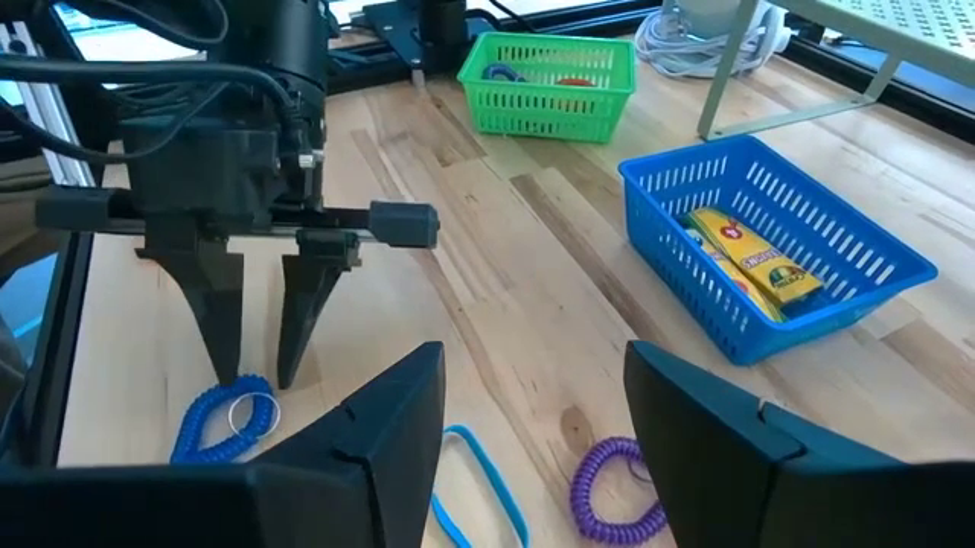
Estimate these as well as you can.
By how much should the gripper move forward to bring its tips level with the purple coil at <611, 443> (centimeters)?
About 10.5 cm
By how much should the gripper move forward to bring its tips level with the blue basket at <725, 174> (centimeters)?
About 27.3 cm
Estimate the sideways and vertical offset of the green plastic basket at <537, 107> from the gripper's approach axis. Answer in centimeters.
Right by 2.3 cm, up by 3.9 cm
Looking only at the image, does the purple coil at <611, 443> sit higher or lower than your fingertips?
Lower
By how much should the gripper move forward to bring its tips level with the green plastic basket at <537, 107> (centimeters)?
About 36.4 cm
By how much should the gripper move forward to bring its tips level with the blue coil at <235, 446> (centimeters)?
About 10.6 cm
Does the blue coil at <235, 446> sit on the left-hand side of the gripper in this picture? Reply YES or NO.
YES
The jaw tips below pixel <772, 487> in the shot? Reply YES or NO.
NO
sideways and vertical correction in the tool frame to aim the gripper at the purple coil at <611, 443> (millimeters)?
Right by 46 mm, down by 111 mm
